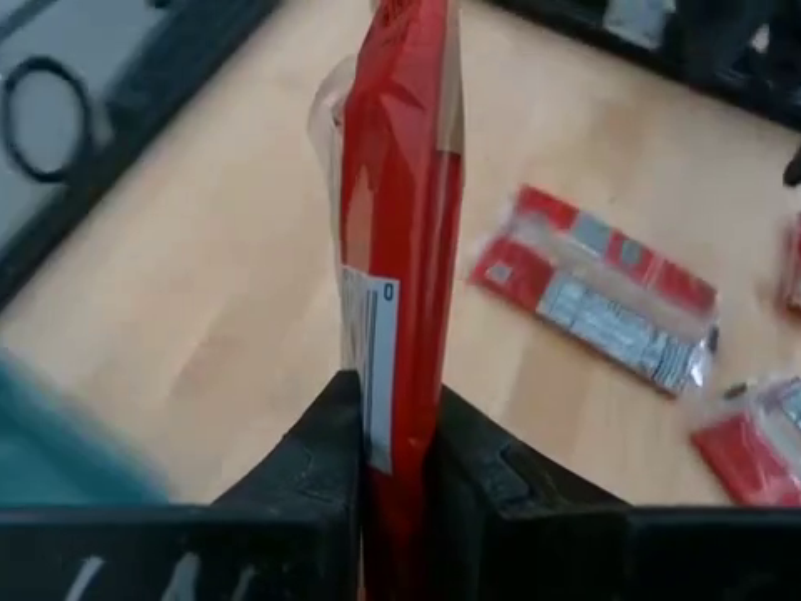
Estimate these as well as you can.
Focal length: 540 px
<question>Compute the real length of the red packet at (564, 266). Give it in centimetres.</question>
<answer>I'd put the red packet at (564, 266) at 16.9 cm.</answer>
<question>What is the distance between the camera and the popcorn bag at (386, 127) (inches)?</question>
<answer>Looks like 2.9 in.</answer>
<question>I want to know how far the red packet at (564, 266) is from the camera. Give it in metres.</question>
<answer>Estimated at 0.375 m.</answer>
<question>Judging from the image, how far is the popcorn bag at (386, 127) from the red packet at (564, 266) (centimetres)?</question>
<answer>roughly 33.8 cm</answer>
